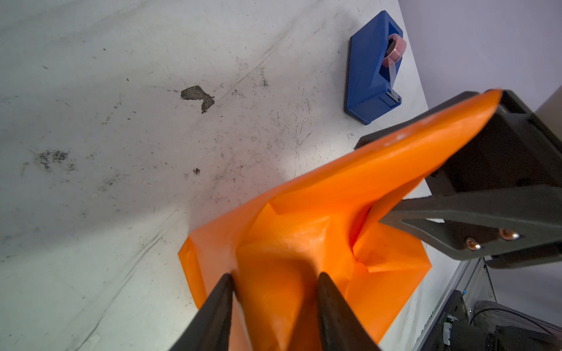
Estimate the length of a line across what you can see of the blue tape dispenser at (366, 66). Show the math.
Physical size: about 8.0 cm
Edges: (347, 65), (398, 69)
Size in pixels = sqrt((398 - 347)^2 + (69 - 65)^2) = 51 px
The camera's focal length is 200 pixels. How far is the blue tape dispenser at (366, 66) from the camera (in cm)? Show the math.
Depth = focal length * physical size / size in pixels = 200 * 8.0 / 51 = 31.4 cm
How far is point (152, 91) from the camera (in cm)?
18.5
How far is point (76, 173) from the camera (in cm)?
15.0
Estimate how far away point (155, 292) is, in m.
0.164
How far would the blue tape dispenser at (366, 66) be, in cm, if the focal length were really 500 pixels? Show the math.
Depth = focal length * physical size / size in pixels = 500 * 8.0 / 51 = 78.4 cm
